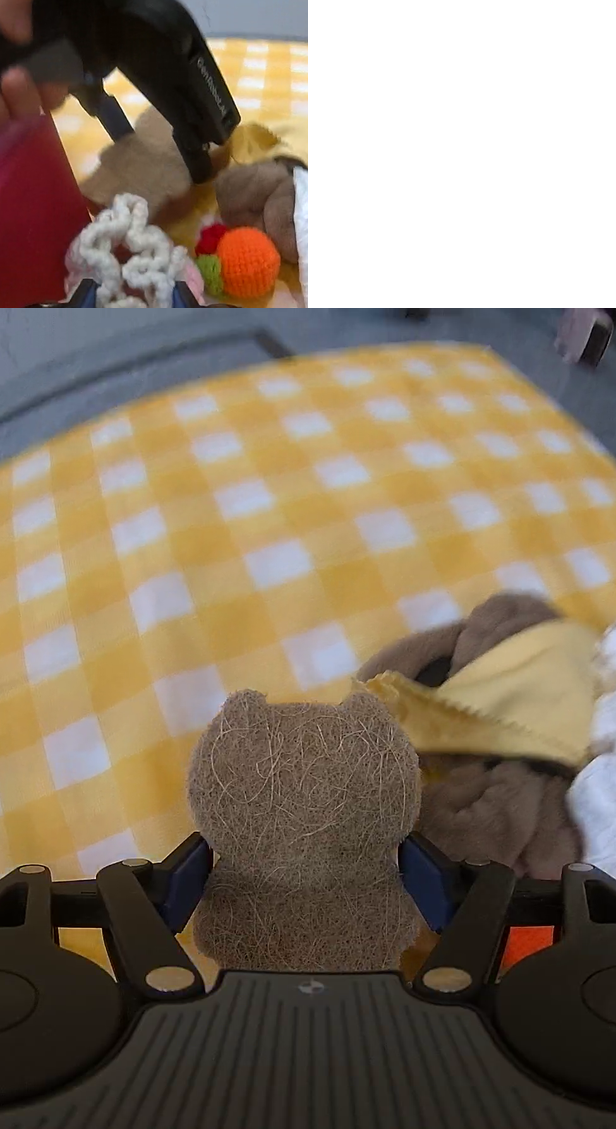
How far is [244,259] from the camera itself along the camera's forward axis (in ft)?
0.667

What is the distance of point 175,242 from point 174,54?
15.5 centimetres

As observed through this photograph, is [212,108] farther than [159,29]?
Yes

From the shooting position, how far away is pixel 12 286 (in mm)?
160

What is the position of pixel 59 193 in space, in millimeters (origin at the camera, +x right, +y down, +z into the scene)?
(-53, 21, 198)

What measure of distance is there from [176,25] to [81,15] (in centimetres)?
4.3

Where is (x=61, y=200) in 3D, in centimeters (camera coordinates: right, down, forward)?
(-5.3, 2.6, 20.1)

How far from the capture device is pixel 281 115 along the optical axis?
0.360m

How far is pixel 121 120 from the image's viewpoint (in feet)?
0.907

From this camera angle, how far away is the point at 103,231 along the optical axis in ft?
0.425

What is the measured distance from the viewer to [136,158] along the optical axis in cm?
26.3

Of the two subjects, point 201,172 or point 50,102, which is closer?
point 50,102

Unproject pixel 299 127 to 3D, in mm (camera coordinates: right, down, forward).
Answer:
(105, -22, 251)

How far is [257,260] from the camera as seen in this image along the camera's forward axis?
202 mm

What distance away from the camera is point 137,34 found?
157mm

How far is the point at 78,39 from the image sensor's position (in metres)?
0.163

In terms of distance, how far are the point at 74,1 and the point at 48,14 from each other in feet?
0.042

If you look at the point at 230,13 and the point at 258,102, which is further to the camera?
the point at 230,13

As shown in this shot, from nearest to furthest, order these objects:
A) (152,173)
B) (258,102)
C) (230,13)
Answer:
(152,173) < (258,102) < (230,13)

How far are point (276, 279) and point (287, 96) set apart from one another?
0.761 feet

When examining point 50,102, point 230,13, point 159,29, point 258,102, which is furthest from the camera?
point 230,13

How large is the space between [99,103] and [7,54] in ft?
0.401
